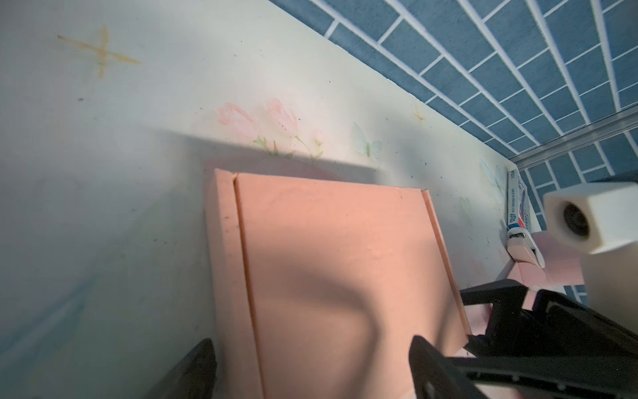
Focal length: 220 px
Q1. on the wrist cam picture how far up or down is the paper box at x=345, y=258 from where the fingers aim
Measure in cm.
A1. up: 2.2

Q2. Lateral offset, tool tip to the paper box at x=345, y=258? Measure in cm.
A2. right: 1.8

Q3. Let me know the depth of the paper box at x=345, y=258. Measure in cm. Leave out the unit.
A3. 10.9

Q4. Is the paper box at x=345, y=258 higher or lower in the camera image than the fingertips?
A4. higher

